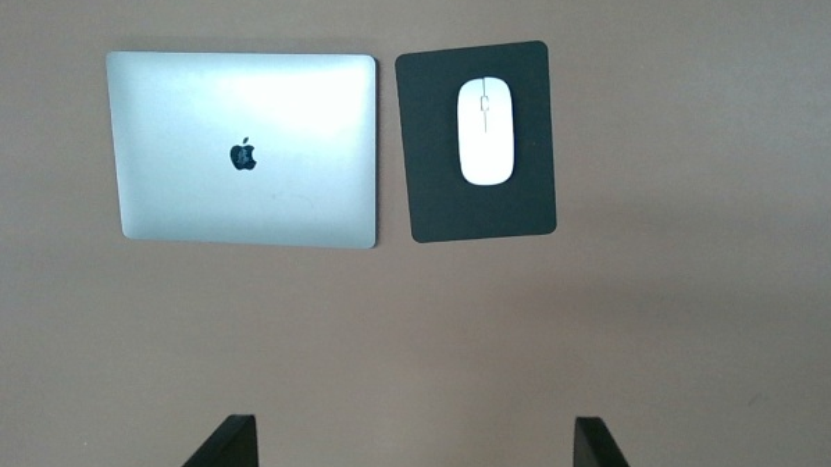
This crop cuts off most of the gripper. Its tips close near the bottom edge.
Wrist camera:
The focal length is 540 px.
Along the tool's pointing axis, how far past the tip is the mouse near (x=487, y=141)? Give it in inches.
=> About 16.5 in, forward only.
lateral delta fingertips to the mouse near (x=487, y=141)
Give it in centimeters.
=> 5.0 cm to the right.
